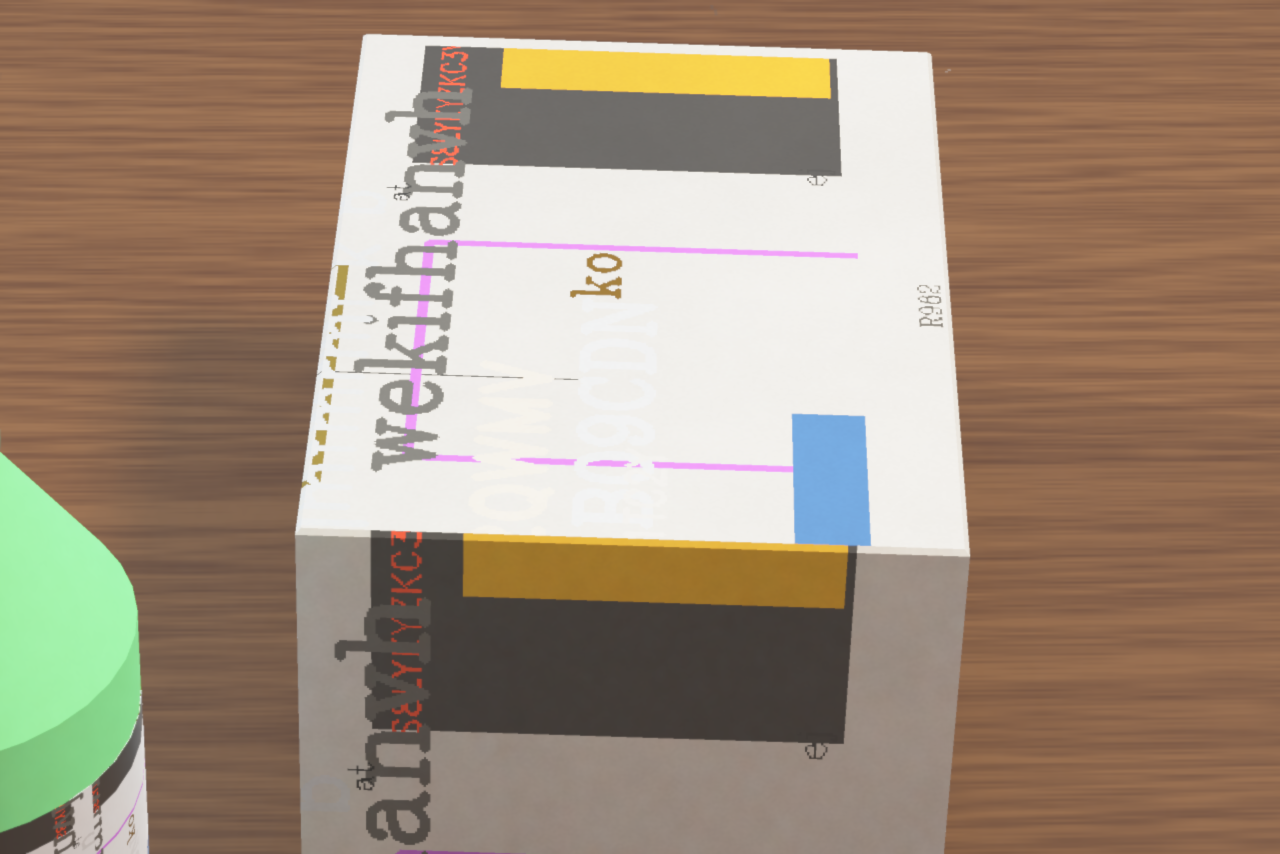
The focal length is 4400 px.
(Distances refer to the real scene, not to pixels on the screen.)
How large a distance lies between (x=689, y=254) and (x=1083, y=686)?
10.2cm

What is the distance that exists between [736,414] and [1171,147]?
23.5 centimetres

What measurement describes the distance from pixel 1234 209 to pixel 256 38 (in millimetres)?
210

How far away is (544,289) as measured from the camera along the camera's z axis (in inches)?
28.63

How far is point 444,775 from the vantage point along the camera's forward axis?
27.41 inches

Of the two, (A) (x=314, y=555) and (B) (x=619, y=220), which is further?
(B) (x=619, y=220)

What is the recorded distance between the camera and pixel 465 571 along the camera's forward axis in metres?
0.673

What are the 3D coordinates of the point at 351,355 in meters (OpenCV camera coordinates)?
(-0.046, -0.012, 0.709)

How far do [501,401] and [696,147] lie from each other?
0.086 metres

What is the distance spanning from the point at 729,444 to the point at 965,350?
159 mm

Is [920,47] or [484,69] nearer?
[484,69]

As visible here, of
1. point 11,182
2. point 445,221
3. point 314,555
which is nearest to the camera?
point 314,555

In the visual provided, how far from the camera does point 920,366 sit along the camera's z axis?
2.334ft

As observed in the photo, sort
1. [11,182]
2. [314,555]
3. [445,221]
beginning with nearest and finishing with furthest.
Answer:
[314,555] → [445,221] → [11,182]

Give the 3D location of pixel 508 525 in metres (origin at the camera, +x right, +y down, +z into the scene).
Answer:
(-0.020, 0.015, 0.672)

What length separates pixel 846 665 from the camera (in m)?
0.683

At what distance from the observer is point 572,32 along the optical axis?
93.9 cm

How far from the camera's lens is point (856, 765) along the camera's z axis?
2.276 ft

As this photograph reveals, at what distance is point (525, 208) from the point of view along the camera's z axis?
0.748 meters

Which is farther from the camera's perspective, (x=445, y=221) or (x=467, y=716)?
(x=445, y=221)

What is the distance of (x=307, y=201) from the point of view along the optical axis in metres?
0.880

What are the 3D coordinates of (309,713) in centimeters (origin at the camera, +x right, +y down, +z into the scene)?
(-5.2, 4.5, 69.0)

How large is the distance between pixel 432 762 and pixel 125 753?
96 millimetres
